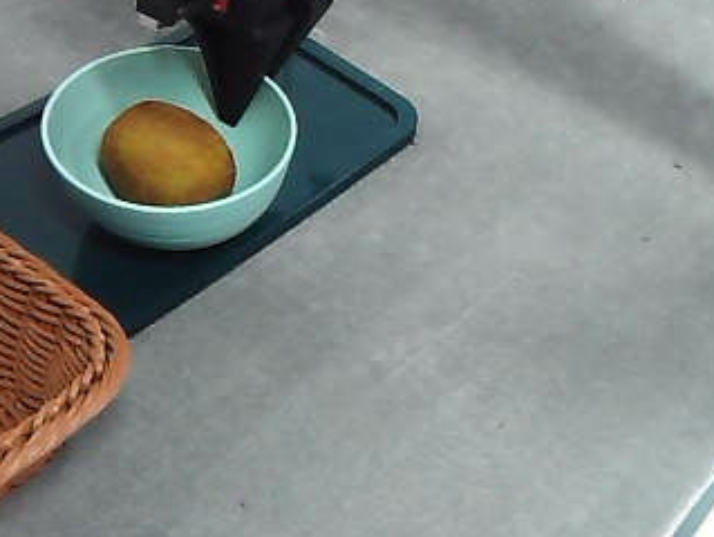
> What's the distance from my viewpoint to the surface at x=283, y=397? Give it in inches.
18.8 in
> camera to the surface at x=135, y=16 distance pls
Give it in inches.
26.6 in
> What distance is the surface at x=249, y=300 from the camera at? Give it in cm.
51.8 cm
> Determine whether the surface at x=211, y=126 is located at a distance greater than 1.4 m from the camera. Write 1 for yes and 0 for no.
0
